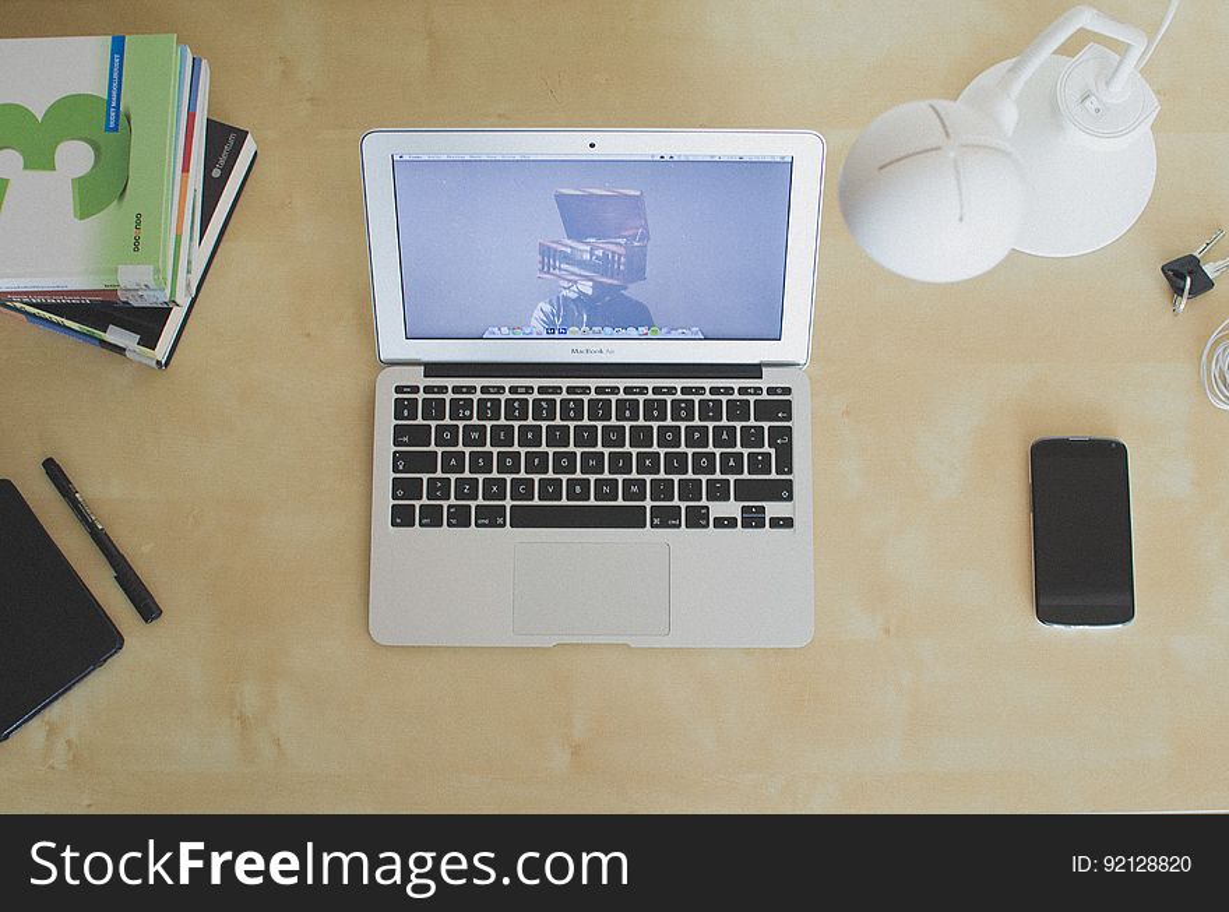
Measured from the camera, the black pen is 38.5 in away.
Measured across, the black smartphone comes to 2.6 in.
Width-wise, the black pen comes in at 0.4 in.
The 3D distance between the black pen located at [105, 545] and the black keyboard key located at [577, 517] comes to 12.9 in.
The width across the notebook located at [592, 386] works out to 11.5 in.
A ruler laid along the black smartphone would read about 5.1 in.
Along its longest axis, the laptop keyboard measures 10.9 in.
